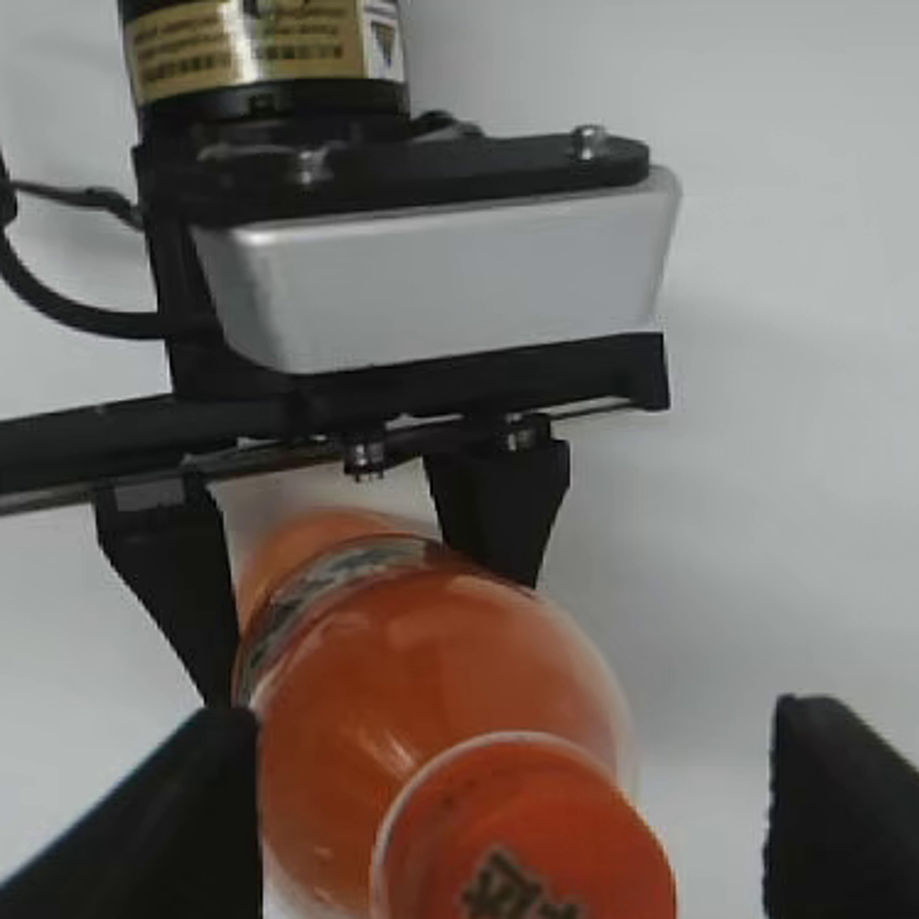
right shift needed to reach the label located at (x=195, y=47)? No
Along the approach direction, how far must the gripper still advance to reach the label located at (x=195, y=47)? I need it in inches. 5.7 in
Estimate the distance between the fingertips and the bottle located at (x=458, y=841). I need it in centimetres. 0.8 cm
